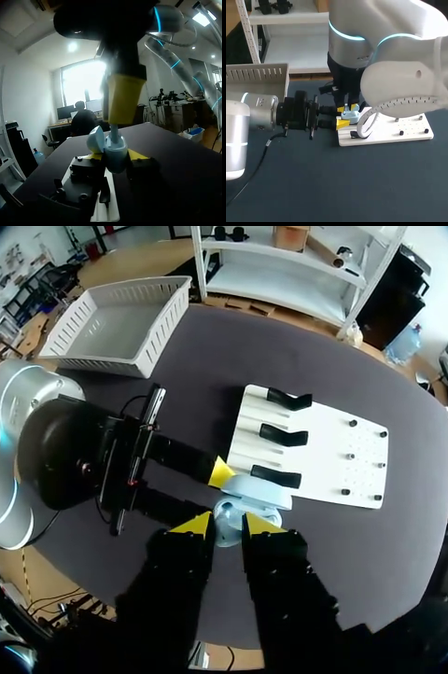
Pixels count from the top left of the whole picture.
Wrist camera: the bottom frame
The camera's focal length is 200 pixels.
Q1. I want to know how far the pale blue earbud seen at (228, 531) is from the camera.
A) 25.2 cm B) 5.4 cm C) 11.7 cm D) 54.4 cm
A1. C) 11.7 cm

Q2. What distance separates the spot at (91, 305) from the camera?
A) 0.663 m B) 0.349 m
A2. B) 0.349 m

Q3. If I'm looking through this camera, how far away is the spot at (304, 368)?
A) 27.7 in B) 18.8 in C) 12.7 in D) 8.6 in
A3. C) 12.7 in

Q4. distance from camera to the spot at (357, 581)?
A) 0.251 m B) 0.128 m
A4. A) 0.251 m

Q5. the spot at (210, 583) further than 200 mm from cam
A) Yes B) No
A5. A) Yes

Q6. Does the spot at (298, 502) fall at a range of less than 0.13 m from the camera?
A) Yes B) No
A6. B) No

